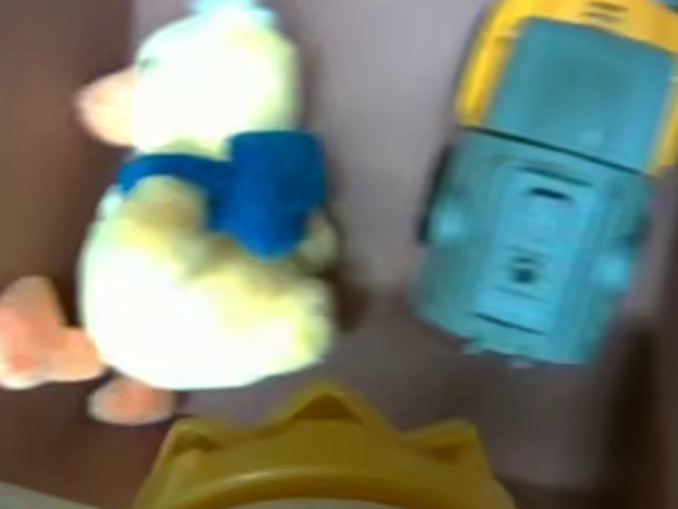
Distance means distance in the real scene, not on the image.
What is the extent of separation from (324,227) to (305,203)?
0.056ft

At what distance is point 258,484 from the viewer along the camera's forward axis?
74 mm

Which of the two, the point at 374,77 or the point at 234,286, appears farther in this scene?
the point at 374,77

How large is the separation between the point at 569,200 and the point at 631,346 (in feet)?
0.288

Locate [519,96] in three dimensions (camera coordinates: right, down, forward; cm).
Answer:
(4.4, -3.8, 18.9)

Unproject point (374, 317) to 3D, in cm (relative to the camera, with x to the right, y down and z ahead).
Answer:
(1.2, 2.2, 27.0)

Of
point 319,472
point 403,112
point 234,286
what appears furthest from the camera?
point 403,112

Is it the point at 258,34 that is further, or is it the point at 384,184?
the point at 384,184

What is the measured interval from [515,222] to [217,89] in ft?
0.307

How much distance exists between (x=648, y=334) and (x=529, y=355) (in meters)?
0.075

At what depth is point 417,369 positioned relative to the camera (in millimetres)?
269

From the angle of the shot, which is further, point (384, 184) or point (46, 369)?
point (384, 184)

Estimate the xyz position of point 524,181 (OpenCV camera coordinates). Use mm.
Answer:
(45, -17, 188)

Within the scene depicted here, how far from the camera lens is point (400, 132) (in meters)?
0.261

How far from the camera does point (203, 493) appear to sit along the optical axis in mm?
74

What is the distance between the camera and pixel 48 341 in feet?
0.724

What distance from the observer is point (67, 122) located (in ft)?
0.796

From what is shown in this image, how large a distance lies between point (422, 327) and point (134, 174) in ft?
0.361

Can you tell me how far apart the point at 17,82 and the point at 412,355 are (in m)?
0.152

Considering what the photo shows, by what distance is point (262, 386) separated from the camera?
276mm

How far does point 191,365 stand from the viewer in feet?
0.733

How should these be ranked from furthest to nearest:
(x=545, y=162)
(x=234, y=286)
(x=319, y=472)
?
(x=234, y=286)
(x=545, y=162)
(x=319, y=472)

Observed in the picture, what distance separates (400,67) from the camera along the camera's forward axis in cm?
25.9
